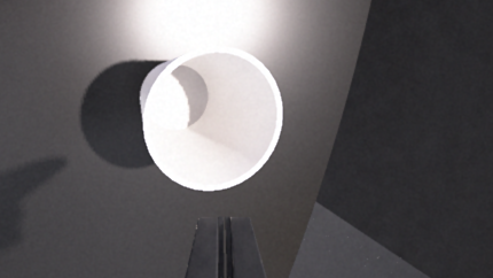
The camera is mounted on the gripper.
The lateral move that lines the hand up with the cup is 8 millimetres to the left.
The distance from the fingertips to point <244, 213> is 219 millimetres.
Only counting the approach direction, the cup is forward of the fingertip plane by 168 millimetres.
